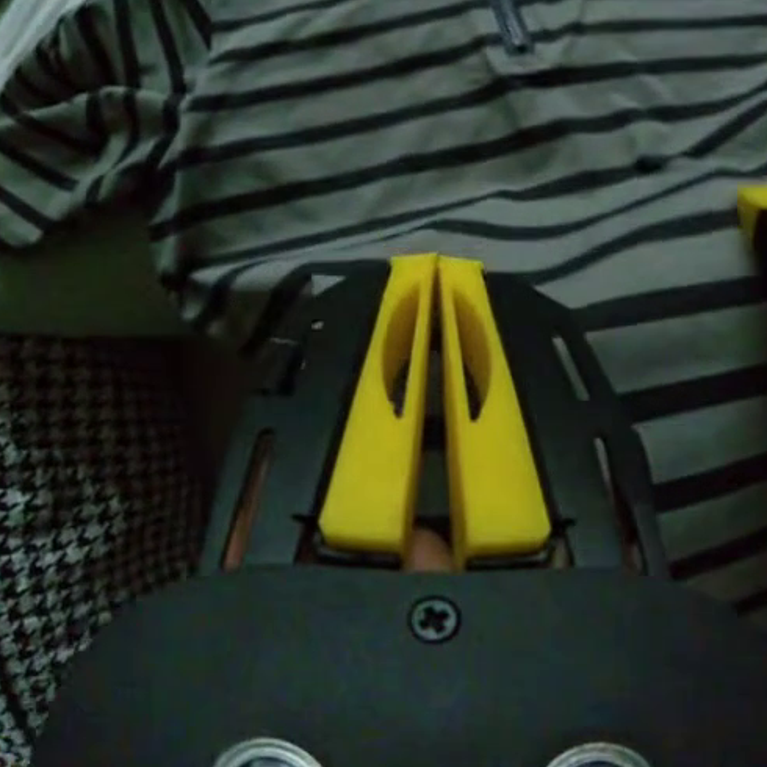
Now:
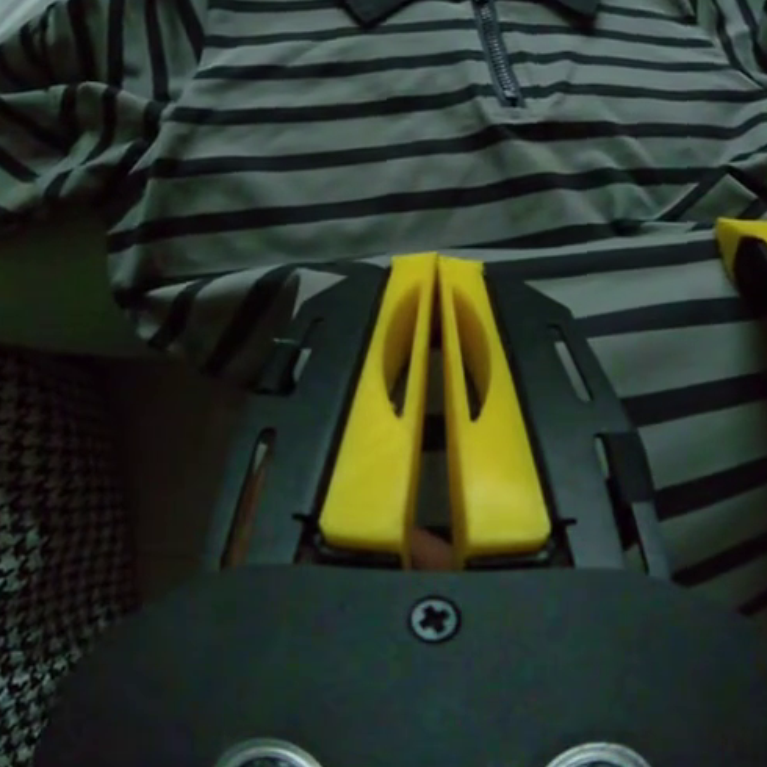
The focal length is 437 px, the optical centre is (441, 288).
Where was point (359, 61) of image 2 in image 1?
[363, 25]
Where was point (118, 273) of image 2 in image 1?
[162, 260]
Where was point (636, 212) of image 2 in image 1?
[661, 148]
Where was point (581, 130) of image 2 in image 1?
[596, 72]
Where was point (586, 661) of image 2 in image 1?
on the gripper
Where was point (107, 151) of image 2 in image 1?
[135, 150]
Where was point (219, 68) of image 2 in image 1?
[230, 51]
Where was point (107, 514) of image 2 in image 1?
[184, 473]
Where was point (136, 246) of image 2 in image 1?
[175, 234]
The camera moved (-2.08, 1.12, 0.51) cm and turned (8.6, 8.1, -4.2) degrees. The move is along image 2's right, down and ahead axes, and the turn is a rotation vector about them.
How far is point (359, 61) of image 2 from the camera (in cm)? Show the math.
Match in image 1: (363, 25)
Lens distortion: too large to triangulate
Depth ≈ 24.8 cm
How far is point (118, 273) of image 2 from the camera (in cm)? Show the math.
Match in image 1: (162, 260)
Lens distortion: too large to triangulate
Depth ≈ 19.5 cm
